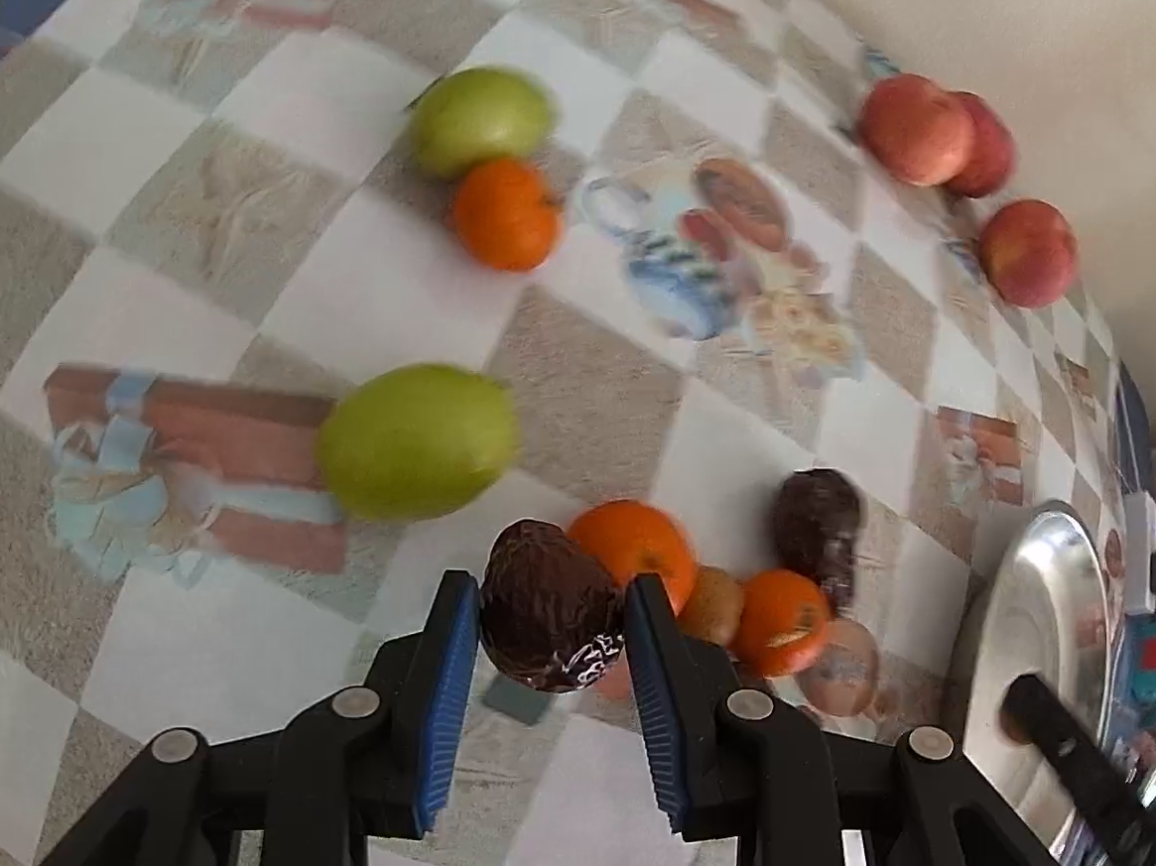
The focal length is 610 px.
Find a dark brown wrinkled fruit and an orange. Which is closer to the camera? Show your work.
Dark brown wrinkled fruit: at (550, 608), depth ≈ 10.9 cm
Orange: at (507, 213), depth ≈ 16.7 cm
Depths: 10.9 < 16.7
Closer: dark brown wrinkled fruit
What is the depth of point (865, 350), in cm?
24.9
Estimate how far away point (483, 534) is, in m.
0.17
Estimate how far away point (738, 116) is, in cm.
25.6
